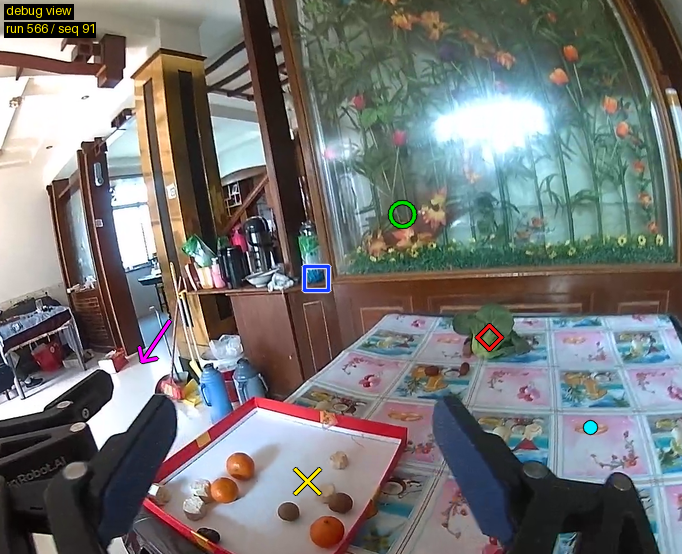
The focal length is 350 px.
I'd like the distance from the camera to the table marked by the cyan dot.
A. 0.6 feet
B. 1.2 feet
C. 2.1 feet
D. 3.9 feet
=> B.
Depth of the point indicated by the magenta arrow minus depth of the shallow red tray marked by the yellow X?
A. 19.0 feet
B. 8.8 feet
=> B.
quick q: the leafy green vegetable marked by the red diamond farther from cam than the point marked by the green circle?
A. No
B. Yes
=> A.
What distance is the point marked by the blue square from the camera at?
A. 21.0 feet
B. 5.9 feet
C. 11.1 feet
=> B.
